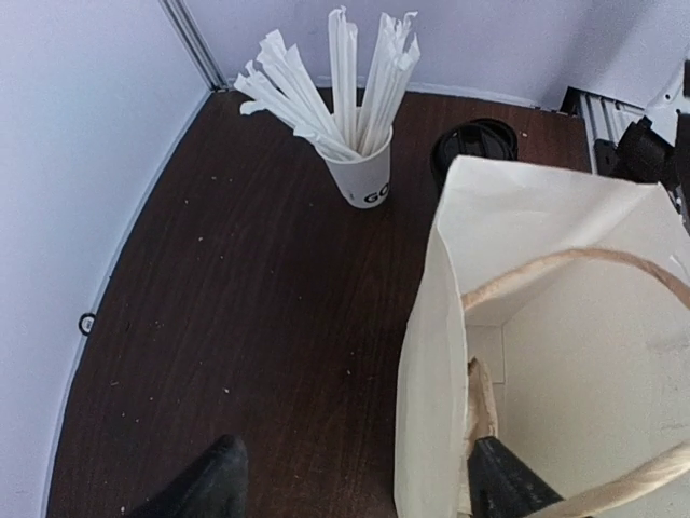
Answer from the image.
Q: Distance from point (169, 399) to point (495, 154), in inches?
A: 18.9
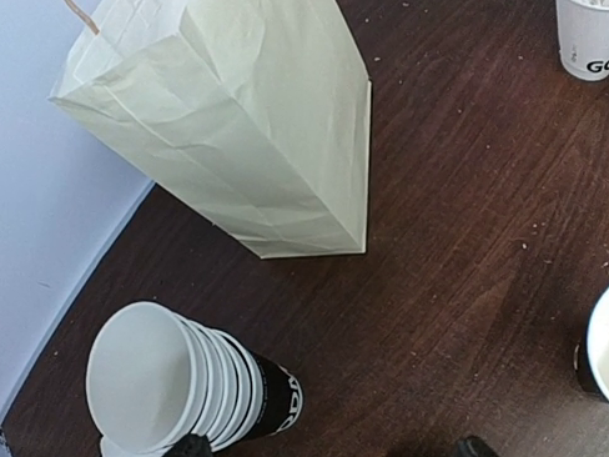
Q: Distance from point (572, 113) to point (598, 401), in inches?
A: 10.9
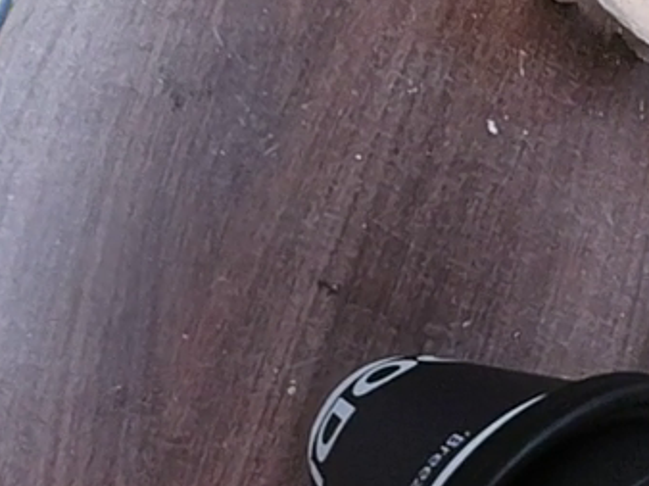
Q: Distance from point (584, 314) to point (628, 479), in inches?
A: 5.8
